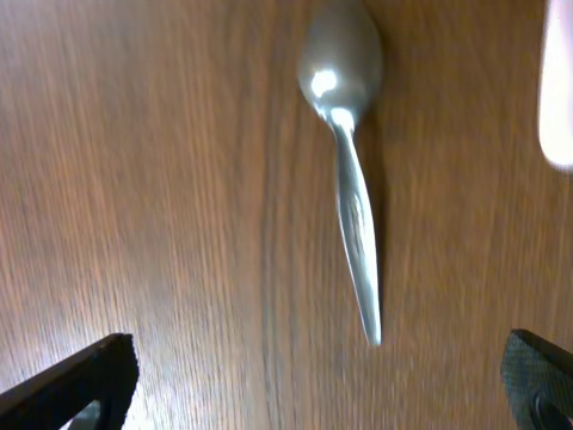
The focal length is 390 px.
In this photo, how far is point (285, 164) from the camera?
0.146 m

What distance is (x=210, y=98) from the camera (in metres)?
0.145

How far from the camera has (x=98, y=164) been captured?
15.6 cm

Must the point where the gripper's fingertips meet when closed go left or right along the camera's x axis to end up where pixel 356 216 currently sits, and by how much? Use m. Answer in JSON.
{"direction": "right", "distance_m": 0.018}

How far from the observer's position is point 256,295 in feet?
0.522

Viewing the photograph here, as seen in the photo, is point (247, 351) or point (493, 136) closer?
point (493, 136)

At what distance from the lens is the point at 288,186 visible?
5.81 inches

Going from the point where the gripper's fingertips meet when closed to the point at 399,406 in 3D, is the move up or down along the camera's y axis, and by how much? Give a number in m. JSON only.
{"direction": "down", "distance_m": 0.049}

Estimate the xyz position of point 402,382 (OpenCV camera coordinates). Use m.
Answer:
(0.049, 0.071, 0.159)

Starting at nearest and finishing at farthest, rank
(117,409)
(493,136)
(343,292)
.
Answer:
(117,409), (493,136), (343,292)

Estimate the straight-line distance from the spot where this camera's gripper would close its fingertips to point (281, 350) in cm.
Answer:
7.3

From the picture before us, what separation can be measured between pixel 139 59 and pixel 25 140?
56 millimetres

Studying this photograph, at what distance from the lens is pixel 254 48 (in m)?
0.139

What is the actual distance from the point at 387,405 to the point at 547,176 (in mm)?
113

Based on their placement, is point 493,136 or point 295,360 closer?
point 493,136

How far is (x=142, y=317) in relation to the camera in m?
0.168

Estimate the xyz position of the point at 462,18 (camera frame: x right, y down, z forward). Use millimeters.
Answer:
(60, -67, 127)

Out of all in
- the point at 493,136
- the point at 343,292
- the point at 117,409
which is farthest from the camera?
the point at 343,292

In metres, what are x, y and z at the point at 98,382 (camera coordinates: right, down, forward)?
(-0.039, 0.035, 0.084)

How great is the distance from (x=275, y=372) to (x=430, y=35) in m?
0.145

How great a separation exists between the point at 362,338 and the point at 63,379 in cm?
11.1

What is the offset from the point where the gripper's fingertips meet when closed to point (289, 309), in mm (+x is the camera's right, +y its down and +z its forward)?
(-6, 5, 64)

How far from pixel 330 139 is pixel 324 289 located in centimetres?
5.9

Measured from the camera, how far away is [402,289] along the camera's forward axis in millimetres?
150

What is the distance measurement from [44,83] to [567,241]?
206mm

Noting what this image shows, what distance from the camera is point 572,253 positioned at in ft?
0.453

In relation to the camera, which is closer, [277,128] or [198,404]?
[277,128]
